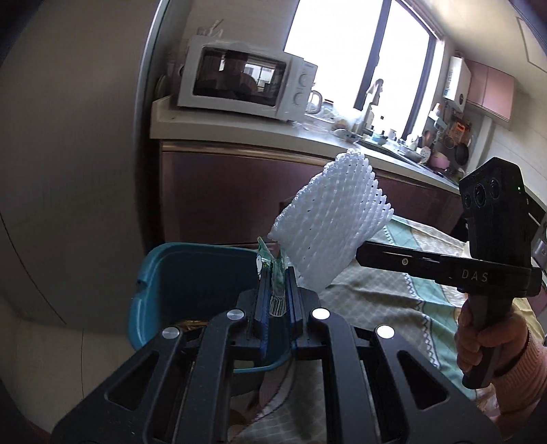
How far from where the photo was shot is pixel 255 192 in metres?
0.598

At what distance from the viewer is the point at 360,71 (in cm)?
112.9

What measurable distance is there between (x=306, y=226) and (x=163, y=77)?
568 millimetres

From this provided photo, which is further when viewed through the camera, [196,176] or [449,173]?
[449,173]

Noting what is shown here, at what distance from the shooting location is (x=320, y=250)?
5.83 inches

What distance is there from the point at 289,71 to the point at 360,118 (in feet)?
2.488

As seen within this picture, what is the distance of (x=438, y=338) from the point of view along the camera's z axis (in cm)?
18.9

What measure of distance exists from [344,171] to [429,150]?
2.032 metres

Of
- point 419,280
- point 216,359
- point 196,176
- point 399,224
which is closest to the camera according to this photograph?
point 216,359

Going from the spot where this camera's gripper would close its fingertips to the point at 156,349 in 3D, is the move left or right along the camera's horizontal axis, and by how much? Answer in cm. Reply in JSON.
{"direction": "left", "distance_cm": 4.1}

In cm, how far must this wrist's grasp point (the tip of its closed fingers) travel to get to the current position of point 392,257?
9.8

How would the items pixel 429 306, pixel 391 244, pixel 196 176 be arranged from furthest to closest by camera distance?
pixel 196 176, pixel 391 244, pixel 429 306

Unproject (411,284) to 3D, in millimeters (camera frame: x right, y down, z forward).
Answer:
(217, 103, 276)

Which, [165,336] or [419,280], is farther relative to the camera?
[419,280]

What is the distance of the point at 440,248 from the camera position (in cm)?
41.5

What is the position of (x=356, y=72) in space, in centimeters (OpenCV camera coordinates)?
(56.2, -103.3, 112.4)

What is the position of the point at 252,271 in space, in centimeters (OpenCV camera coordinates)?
(-3.8, 8.5, 34.3)

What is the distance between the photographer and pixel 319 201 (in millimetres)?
148

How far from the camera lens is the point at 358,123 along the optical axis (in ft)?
3.733

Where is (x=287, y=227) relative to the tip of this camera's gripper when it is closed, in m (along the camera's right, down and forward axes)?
(0.008, -0.030, 0.009)

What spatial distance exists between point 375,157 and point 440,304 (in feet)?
1.925

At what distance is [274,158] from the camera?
1.811 ft

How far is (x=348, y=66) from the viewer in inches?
42.52

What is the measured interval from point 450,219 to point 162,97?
2.144 meters

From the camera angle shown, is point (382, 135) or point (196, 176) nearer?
point (196, 176)

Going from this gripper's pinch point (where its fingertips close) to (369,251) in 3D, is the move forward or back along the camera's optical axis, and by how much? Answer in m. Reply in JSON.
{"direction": "forward", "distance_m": 0.032}

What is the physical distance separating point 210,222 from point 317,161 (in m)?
0.368
